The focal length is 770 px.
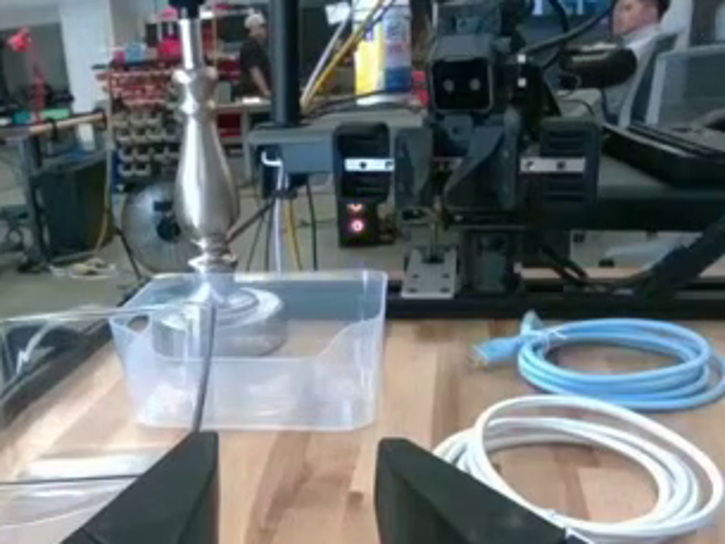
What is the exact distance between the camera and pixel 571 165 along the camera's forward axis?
595 millimetres

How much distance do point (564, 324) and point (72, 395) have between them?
38.6 cm

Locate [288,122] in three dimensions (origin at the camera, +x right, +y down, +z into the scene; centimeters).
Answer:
(-10.1, -19.7, 103.5)

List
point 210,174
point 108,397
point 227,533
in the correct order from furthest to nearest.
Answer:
1. point 210,174
2. point 108,397
3. point 227,533

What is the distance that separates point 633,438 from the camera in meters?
0.437

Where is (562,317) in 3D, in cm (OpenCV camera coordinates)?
(15.6, 3.8, 65.0)

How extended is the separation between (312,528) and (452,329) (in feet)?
0.894

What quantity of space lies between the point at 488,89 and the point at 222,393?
0.264 meters

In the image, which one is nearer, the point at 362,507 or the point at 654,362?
the point at 362,507

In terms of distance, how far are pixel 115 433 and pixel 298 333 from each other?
0.173 m

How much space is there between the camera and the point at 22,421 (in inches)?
19.78

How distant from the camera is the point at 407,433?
18.19 inches

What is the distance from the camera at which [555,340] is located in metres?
0.579

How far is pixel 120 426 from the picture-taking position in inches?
19.26

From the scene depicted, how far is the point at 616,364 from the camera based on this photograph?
561 millimetres

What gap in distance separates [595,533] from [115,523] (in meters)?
0.320

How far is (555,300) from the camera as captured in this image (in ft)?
2.143

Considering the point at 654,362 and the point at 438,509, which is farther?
the point at 654,362

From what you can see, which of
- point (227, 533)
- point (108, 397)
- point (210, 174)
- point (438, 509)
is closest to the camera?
point (438, 509)

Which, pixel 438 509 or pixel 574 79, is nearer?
pixel 438 509

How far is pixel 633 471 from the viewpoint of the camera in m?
0.418

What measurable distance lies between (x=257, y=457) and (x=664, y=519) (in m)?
0.210

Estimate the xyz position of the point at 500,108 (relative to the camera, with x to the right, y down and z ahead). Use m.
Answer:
(0.089, -0.109, 0.551)
